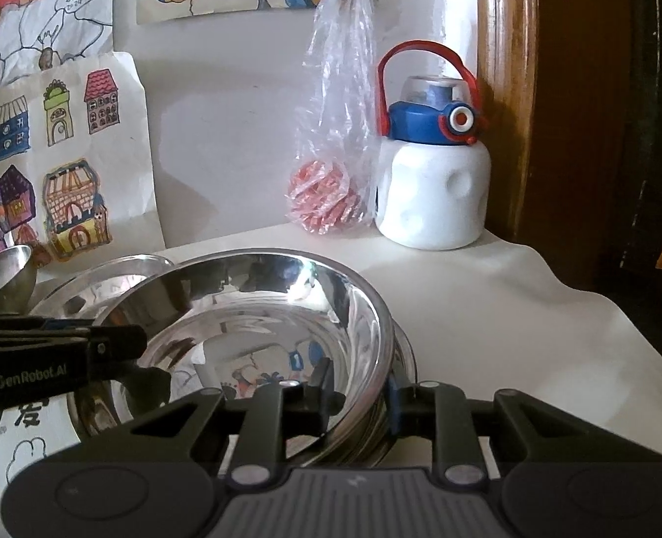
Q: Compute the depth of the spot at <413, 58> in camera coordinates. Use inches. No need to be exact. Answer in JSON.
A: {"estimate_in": 14}
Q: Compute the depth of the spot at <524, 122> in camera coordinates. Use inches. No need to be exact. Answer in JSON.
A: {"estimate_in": 12}
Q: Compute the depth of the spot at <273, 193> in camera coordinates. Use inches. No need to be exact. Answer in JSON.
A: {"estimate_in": 16}
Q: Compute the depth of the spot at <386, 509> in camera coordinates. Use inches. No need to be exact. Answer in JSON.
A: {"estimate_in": 2}
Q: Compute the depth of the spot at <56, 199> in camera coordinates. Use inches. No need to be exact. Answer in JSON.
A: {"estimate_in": 12}
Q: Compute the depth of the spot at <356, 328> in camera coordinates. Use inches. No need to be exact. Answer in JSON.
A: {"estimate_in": 7}
